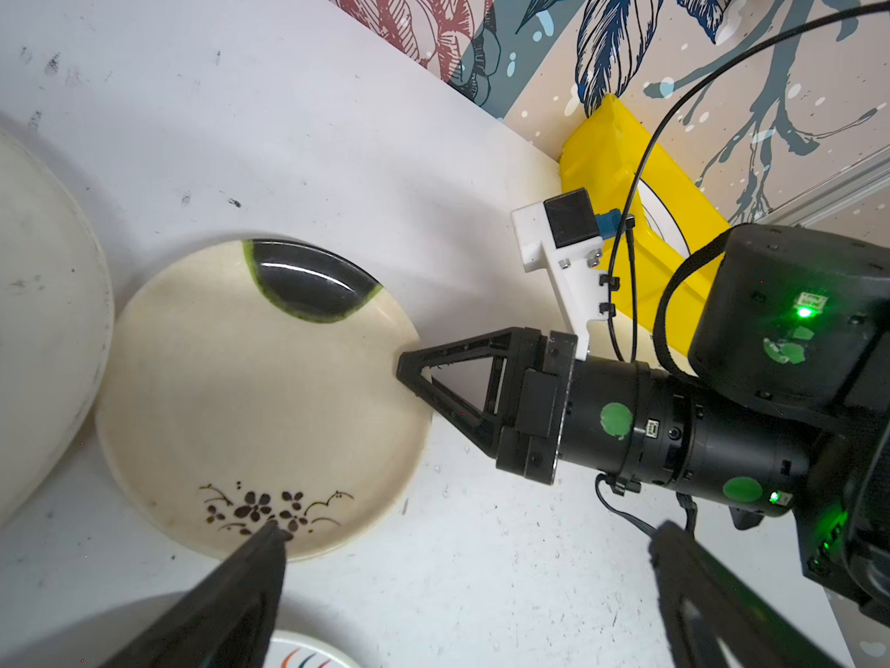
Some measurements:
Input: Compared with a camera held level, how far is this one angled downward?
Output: 47°
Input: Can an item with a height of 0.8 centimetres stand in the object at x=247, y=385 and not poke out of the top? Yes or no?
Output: yes
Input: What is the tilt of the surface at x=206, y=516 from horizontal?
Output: 42°
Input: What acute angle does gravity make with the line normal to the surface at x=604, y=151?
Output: 77°
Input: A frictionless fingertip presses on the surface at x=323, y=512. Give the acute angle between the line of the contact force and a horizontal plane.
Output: 58°
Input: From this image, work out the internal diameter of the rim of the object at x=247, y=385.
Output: 13.7 centimetres
